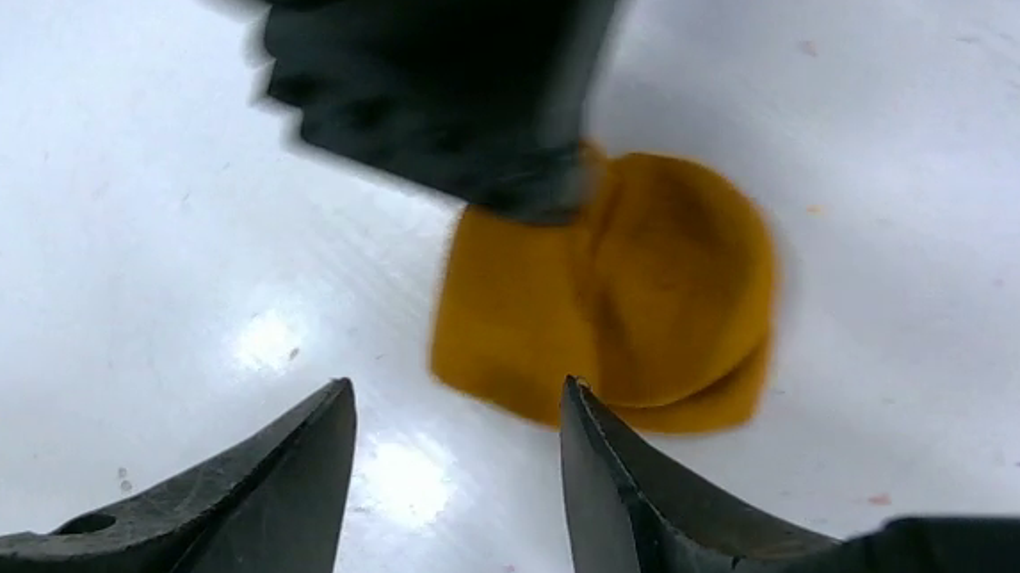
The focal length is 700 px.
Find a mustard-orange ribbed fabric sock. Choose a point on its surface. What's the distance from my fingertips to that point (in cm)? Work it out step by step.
Where the fingertips would meet: pixel (454, 402), depth ≈ 14.9 cm
Mustard-orange ribbed fabric sock: pixel (645, 299), depth ≈ 22.5 cm
Ahead = object depth - fingertip depth = 22.5 - 14.9 = 7.6 cm
Right of the fingertips ≈ 5.9 cm
Down from the fingertips ≈ -2.3 cm
Distance = √(ahead² + right² + down²) = √(7.6² + 5.9² + (-2.3)²) = 9.9 cm
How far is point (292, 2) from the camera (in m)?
0.104
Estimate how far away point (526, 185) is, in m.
0.139
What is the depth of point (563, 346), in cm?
20.9
